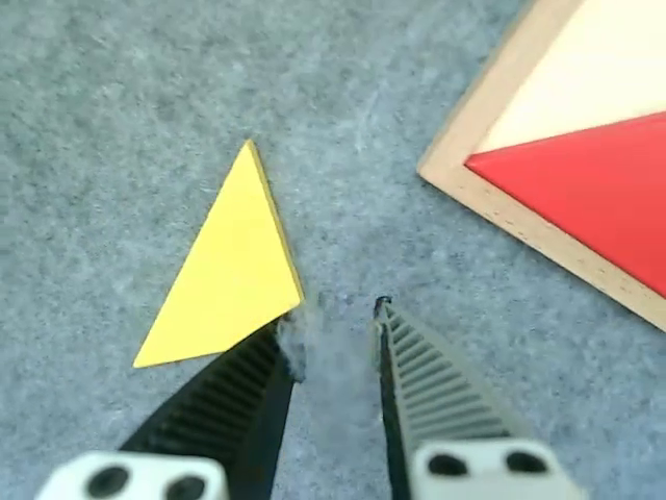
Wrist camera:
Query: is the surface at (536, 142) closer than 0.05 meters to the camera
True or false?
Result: False.
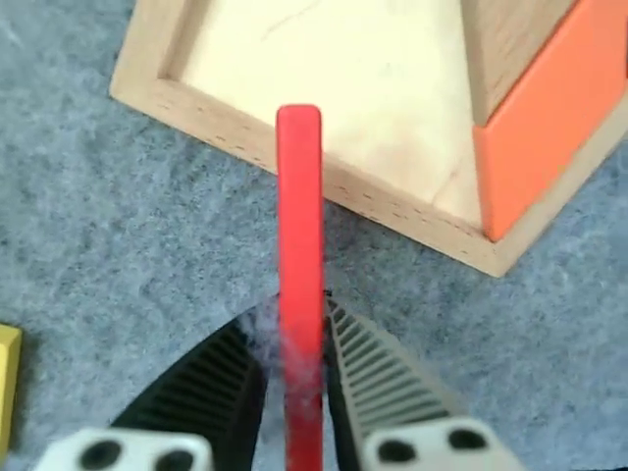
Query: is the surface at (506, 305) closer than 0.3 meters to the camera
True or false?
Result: True.
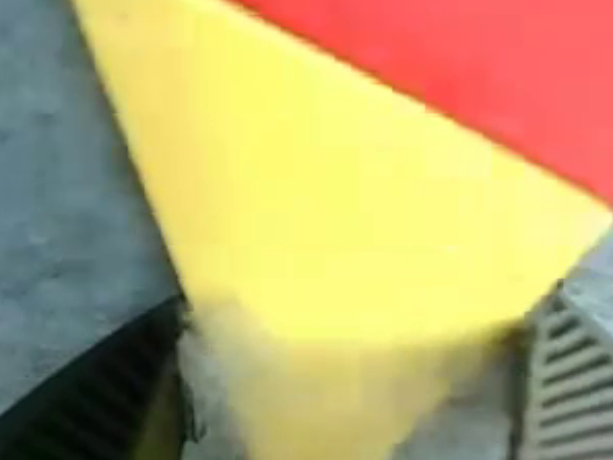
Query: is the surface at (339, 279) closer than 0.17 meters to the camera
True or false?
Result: True.
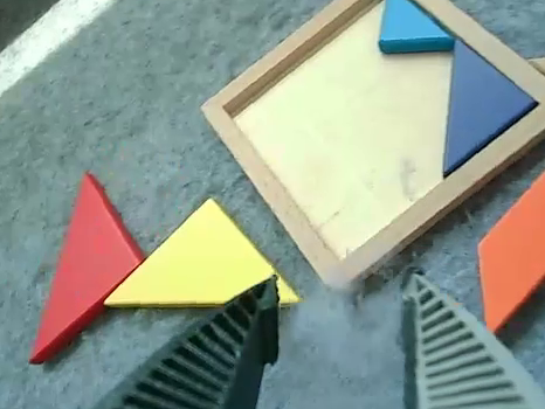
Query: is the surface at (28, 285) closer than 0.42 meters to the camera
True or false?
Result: True.
